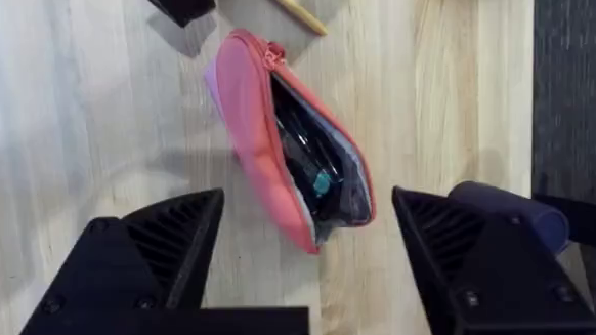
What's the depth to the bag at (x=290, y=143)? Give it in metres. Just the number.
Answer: 0.396
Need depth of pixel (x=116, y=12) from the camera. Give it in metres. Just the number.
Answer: 0.368
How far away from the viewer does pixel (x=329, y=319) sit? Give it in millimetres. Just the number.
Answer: 457
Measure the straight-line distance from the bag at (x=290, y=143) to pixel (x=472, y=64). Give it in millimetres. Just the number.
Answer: 265
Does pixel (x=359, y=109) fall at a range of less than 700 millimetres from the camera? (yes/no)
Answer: Yes.
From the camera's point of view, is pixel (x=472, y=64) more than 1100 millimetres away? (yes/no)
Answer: No.
